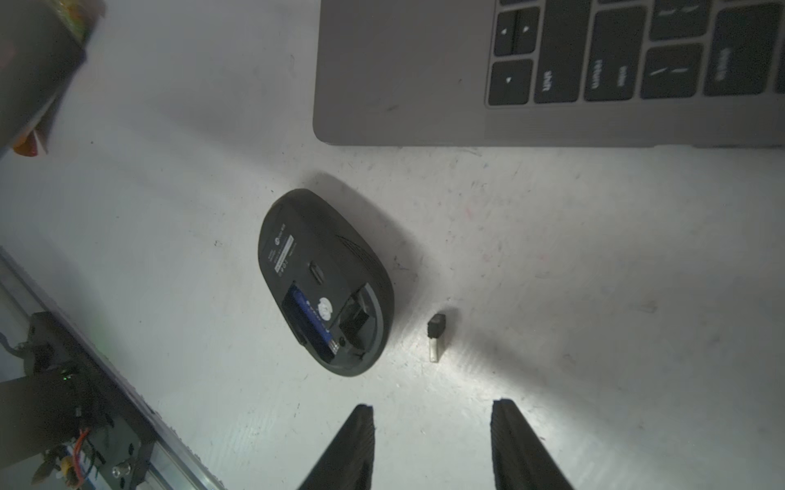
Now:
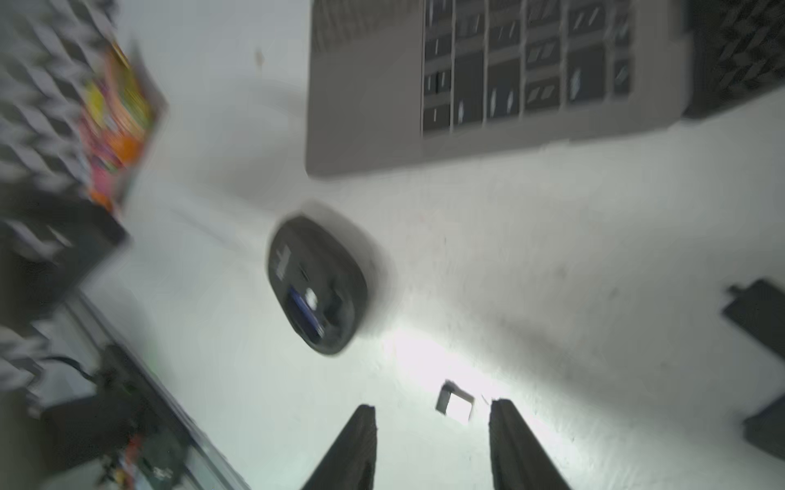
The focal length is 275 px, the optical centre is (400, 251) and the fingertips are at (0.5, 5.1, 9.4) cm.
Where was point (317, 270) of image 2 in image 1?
[332, 272]
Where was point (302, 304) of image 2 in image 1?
[309, 309]
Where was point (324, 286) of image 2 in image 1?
[343, 294]
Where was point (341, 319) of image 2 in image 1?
[364, 338]
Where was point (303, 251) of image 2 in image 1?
[313, 243]
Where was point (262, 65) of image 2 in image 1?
out of view
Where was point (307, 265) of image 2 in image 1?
[319, 264]
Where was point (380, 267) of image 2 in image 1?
[408, 269]
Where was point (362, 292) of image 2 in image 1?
[391, 304]
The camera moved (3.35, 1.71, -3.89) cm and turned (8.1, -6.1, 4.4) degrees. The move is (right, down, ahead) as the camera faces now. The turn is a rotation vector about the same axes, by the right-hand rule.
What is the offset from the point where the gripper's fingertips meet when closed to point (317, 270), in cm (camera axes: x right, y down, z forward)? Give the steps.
In image 1: (332, 272)
Lens distortion: small
With the camera's turn undone = (332, 272) rotated by (-8.1, 6.1, -4.4) degrees = (365, 315)
Parallax in x = 365 − 317 = 48 px
Pixels from centre = 365 − 400 = -35 px
Depth = (focal length × move right − pixels from centre × move ahead) / parallax = (275 × 3.35 − (-35) × (-3.89)) / 48 = (921.25 − 136.15) / 48 = 785.1 / 48 = 16.4 cm
Right of the camera = (x − centre x) × depth / focal length = (317 − 400) × 16.4 / 275 = -4.9 cm
Down from the camera = (y − centre y) × depth / focal length = (270 − 251) × 16.4 / 275 = 1.1 cm
Offset = (right, down, depth) − fingertips = (-4.9, 1.1, 16.4) − (0.5, 5.1, 9.4) = (-5.4, -4.0, 7.0) cm
Between the fingers? no
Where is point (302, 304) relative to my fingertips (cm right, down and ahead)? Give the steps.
In image 1: (309, 309)
Lens distortion: small
With the camera's turn undone = (309, 309) rotated by (-8.1, 6.1, -4.4) degrees = (344, 355)
Parallax in y = 355 − 304 = 51 px
Pixels from centre = 355 − 251 = 104 px
Depth = (focal length × move down − pixels from centre × move ahead) / parallax = (275 × 1.71 − 104 × (-3.89)) / 51 = (470.25 − (-404.56)) / 51 = 874.81 / 51 = 17.2 cm
Right of the camera ≈ -6.1 cm
Down from the camera ≈ 3.1 cm
Offset = (right, down, depth) − fingertips = (-6.1, 3.1, 17.2) − (0.5, 5.1, 9.4) = (-6.6, -2.0, 7.8) cm
Between the fingers? no
